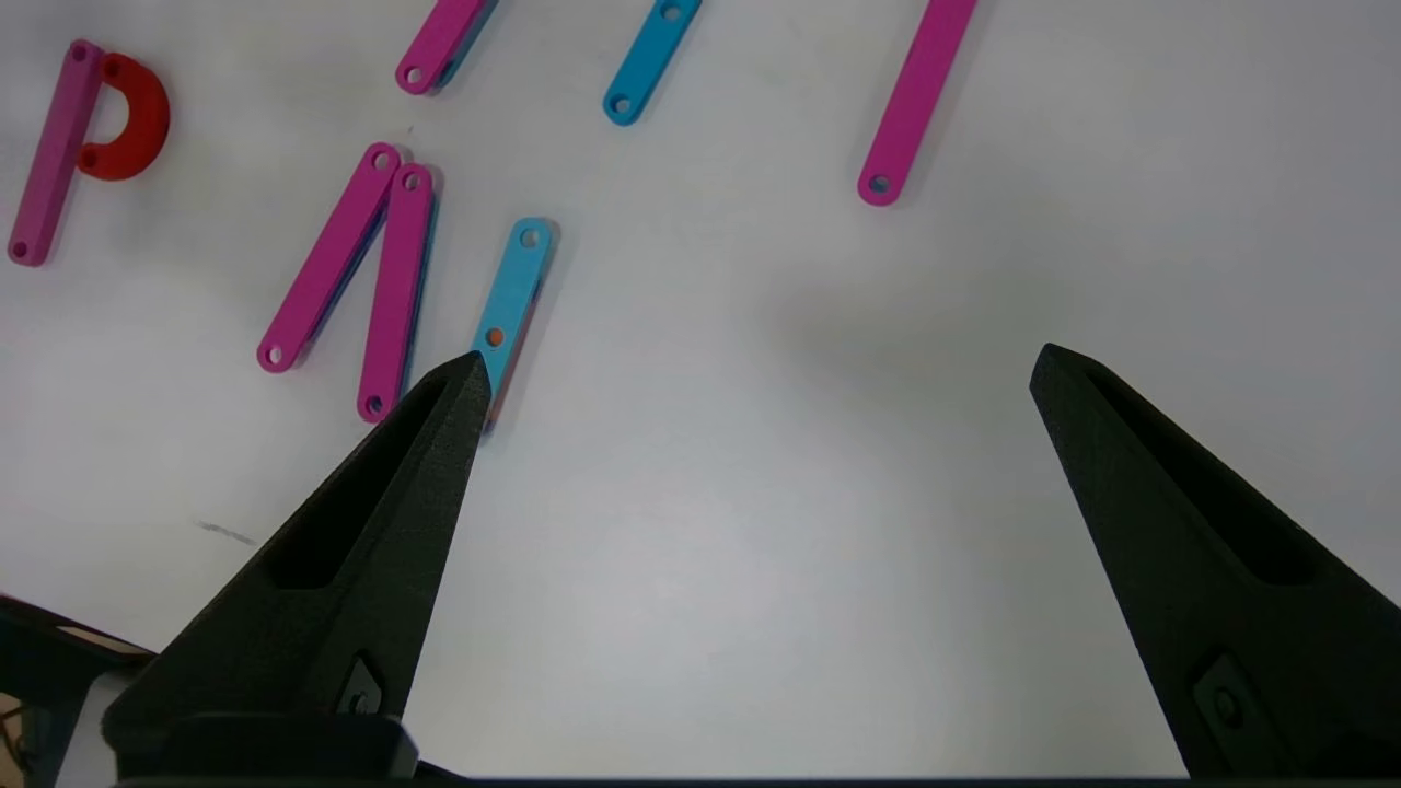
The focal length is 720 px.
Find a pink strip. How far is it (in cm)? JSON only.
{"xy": [80, 80], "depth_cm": 38.5}
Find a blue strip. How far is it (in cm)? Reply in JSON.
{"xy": [629, 78], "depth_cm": 33.8}
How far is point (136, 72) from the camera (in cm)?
38.0
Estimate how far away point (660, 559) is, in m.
0.33
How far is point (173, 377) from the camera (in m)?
0.38
